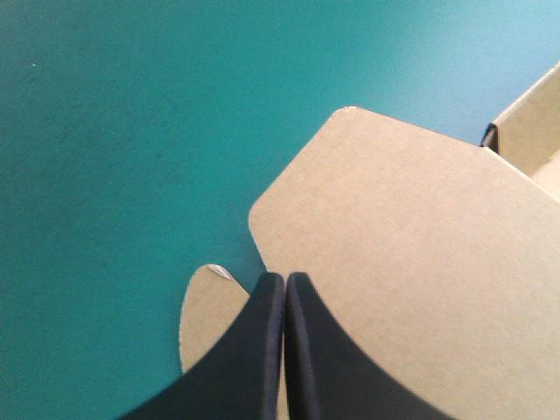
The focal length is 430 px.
**the depth at the spot at pixel (218,31) in meters?**
About 0.488 m from the camera.

**farther from camera: the spot at pixel (495,121) than the spot at pixel (28,81)? Reply YES or NO.**
NO

**Is the spot at pixel (196,273) less than 0.2 m out from the lens? Reply YES or NO.**
NO

**depth of the spot at pixel (102,268)
Answer in meters.**
Close to 0.396 m.

